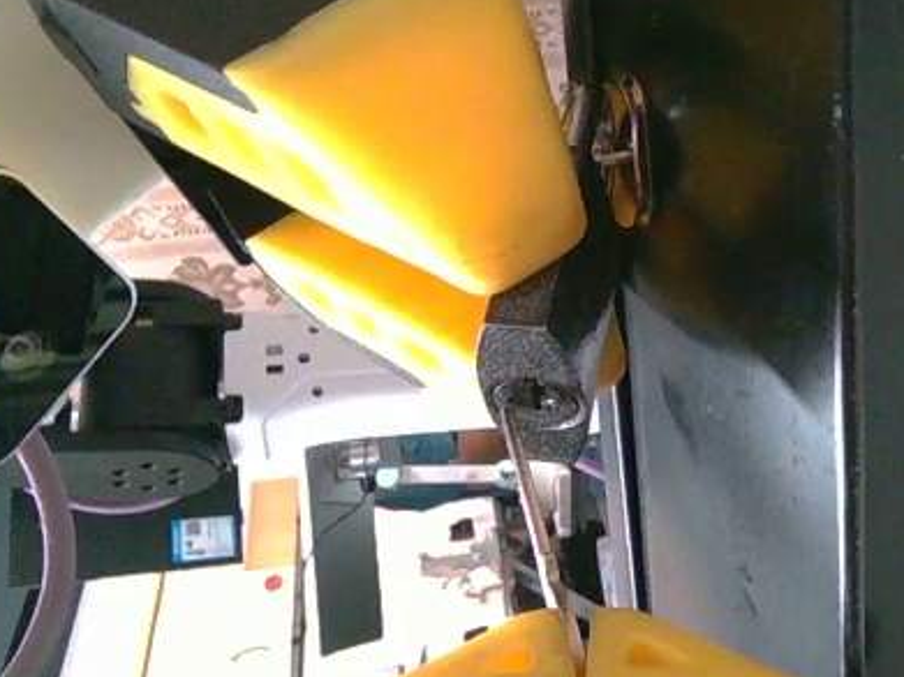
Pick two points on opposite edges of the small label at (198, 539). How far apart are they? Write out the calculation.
Actual span ≈ 6.5 cm
Edge pixels: (173, 542), (235, 537)
Apparent span = sqrt((235 - 173)^2 + (542 - 537)^2) = 62 px
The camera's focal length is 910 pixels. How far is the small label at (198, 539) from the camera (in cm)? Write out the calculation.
Depth = focal length * actual span / apparent span = 910 * 6.5 / 62 = 95.4 cm
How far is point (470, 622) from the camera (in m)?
3.498
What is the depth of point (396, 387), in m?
0.450
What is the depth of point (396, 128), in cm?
9.7
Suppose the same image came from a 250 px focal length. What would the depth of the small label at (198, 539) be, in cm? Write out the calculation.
Depth = focal length * actual span / apparent span = 250 * 6.5 / 62 = 26.2 cm
